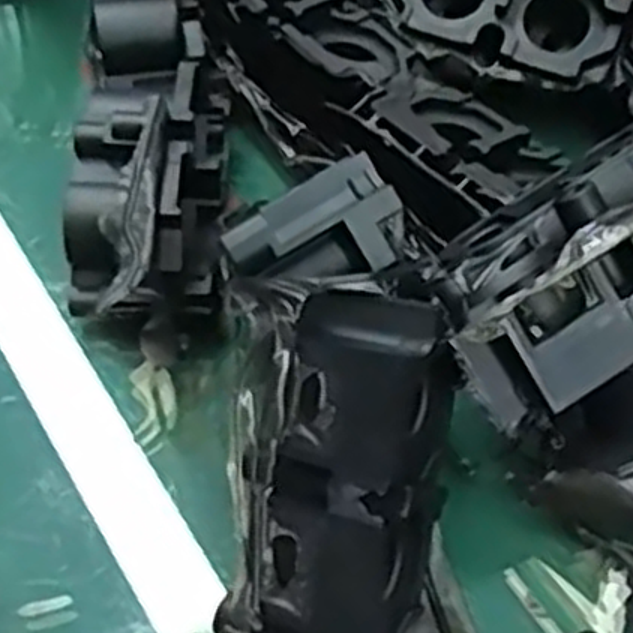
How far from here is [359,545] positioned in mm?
261

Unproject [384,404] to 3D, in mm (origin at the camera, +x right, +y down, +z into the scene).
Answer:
(18, 23, 259)

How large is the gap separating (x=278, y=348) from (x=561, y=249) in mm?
82

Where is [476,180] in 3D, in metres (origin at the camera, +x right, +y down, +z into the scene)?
(0.054, -0.046, 0.332)

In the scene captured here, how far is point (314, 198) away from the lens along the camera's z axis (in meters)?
0.295

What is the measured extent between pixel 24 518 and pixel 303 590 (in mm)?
101

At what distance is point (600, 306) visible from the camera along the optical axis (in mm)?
273

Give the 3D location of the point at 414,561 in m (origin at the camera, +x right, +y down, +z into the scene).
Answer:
(0.029, 0.072, 0.297)

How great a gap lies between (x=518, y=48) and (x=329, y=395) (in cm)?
20.9

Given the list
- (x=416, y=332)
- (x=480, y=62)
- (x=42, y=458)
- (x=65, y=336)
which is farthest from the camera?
(x=65, y=336)

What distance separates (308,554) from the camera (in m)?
0.270

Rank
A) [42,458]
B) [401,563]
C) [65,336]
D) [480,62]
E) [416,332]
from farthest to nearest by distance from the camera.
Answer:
[65,336] > [480,62] > [42,458] > [401,563] > [416,332]

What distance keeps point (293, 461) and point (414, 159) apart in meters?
0.122

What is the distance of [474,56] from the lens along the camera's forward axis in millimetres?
416

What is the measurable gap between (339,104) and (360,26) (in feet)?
0.186

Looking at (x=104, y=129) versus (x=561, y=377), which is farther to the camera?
(x=104, y=129)

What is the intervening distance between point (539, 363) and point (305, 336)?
0.212ft

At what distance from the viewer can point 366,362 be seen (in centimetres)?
26.1

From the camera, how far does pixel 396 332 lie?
27.1 cm

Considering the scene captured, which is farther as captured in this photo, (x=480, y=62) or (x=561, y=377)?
(x=480, y=62)

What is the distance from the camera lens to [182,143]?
0.349 m

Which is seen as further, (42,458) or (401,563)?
(42,458)

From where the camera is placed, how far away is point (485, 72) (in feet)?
1.371
